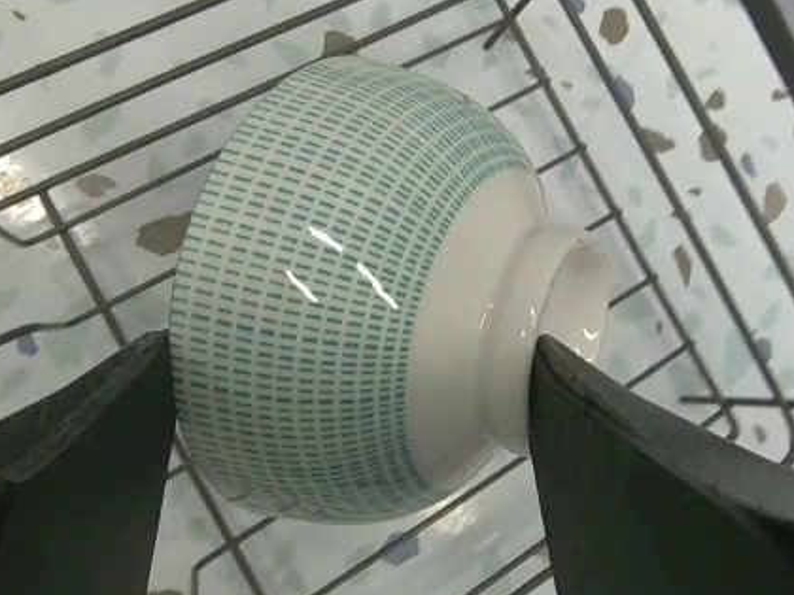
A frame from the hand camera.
The estimated width of the celadon bowl is 7.4 cm.
